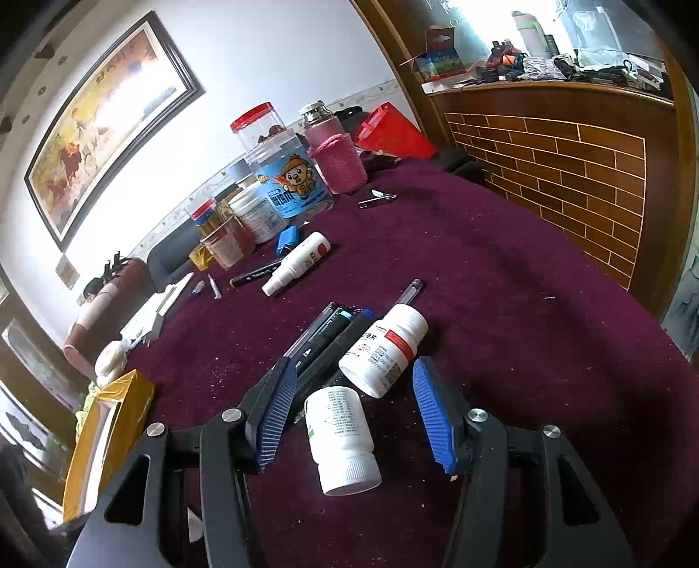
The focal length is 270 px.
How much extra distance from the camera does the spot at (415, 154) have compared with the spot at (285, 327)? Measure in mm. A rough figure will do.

745

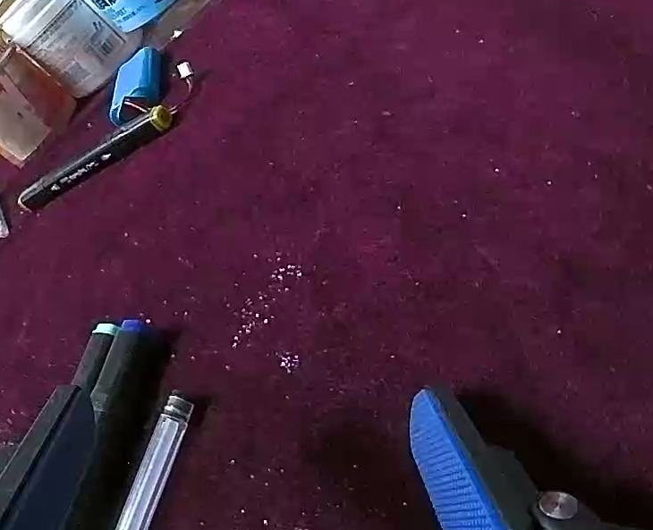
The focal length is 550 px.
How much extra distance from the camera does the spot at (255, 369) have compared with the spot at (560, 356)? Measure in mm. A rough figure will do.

47

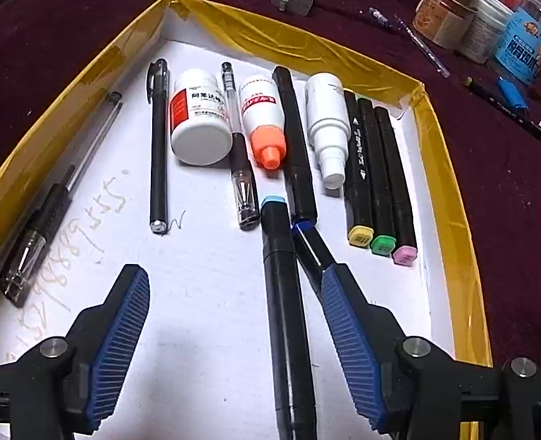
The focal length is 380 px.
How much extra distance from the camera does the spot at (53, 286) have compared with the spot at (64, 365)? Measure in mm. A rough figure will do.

76

